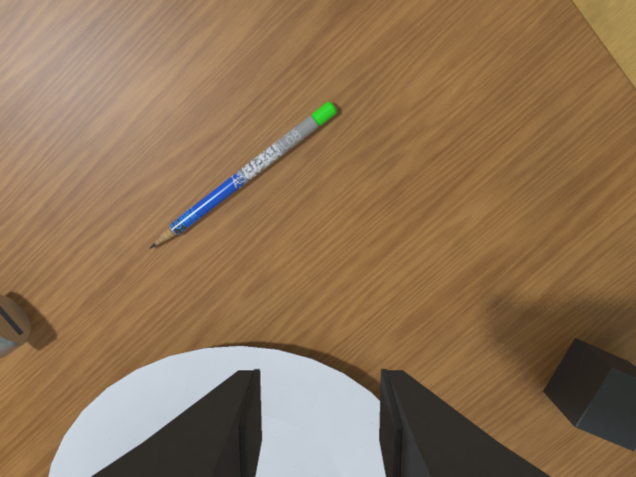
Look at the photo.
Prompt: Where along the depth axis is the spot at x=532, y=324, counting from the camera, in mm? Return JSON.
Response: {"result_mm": 282}

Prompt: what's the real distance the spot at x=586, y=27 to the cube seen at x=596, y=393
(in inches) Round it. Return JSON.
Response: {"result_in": 7}

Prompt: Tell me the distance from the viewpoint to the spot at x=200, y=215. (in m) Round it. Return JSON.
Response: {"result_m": 0.25}

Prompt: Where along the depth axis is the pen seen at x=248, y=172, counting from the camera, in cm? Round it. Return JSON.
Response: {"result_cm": 25}

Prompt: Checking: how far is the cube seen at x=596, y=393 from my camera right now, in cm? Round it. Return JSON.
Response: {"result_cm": 25}

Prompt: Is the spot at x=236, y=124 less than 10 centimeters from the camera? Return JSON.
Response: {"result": false}

